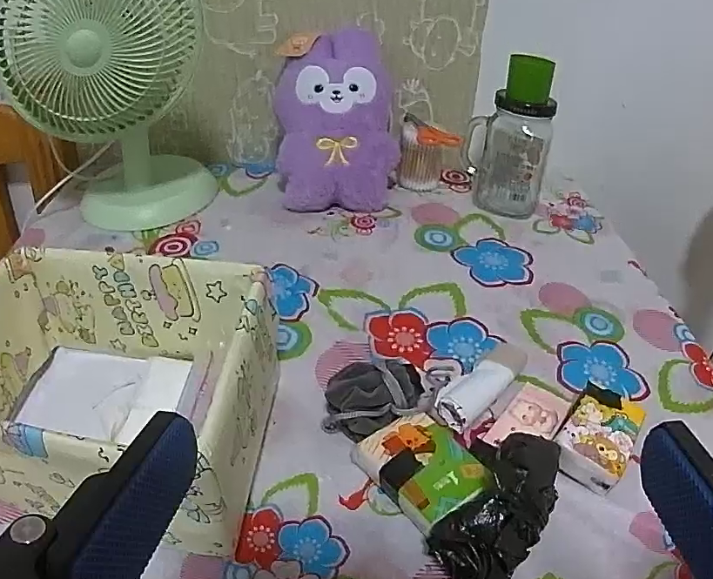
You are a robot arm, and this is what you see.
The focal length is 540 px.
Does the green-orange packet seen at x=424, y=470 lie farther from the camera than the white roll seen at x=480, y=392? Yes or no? no
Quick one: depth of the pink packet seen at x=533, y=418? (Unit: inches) Looks like 13.8 in.
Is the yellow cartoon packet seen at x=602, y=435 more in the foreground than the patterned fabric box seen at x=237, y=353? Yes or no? no
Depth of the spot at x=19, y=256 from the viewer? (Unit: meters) 0.331 m, roughly.
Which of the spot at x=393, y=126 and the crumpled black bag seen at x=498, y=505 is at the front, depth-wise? The crumpled black bag seen at x=498, y=505 sits closer.
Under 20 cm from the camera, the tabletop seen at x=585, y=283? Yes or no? no
